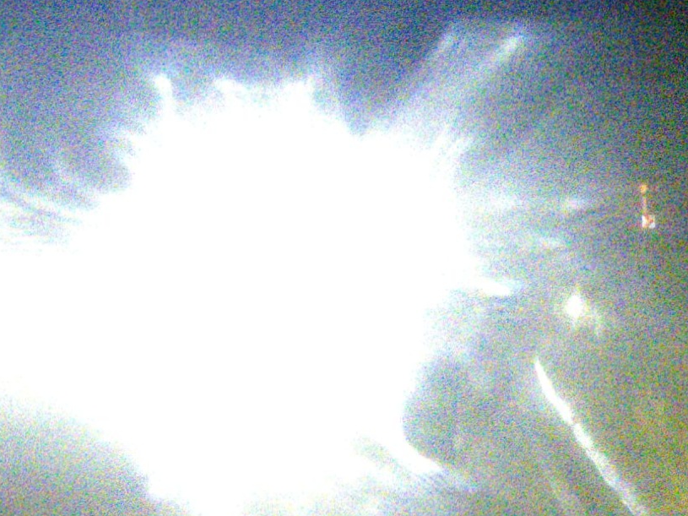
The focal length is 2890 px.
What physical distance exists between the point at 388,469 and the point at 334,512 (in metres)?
3.02

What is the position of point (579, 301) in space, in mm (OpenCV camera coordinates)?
(3528, 657, 43281)

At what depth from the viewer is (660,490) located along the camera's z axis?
1718cm

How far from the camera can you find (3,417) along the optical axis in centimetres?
3390

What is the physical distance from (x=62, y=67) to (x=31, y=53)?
0.39m

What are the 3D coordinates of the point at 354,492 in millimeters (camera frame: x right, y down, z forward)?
(68, 1490, 18469)

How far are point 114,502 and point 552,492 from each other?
9.92ft

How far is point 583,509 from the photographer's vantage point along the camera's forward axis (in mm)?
17748

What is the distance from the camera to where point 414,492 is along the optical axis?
1864 cm

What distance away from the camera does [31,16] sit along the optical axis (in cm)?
3396

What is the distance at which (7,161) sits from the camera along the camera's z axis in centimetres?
3393

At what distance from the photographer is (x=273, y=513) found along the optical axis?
17133mm

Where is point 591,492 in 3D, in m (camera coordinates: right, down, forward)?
(1.62, 1.52, 18.86)

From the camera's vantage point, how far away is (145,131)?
61584 millimetres

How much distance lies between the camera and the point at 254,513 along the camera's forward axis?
671 inches
